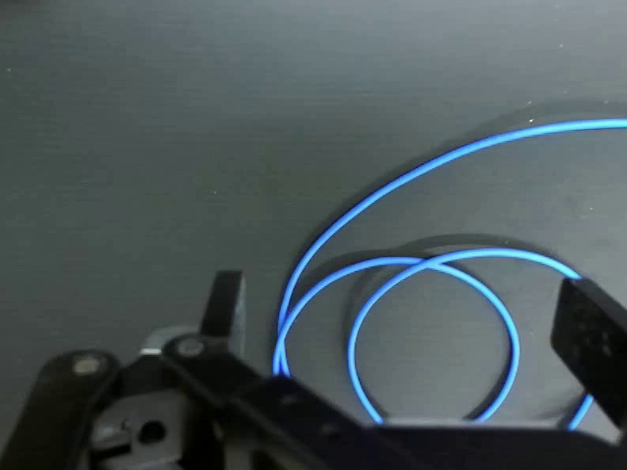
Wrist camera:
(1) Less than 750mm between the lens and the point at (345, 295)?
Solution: yes
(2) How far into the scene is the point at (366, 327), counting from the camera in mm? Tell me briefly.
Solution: Roughly 497mm.
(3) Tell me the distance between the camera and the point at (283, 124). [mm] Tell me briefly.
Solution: About 428mm from the camera.
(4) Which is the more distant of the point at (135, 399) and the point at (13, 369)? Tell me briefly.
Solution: The point at (13, 369) is further away.
